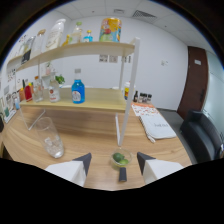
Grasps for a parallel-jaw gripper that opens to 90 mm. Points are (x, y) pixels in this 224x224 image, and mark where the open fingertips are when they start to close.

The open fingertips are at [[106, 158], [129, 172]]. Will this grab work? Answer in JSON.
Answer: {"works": true}

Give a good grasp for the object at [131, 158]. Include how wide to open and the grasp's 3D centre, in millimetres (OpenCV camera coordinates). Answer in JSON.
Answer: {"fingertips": [[105, 162], [132, 168]], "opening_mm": 81, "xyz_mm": [20, 155, 219]}

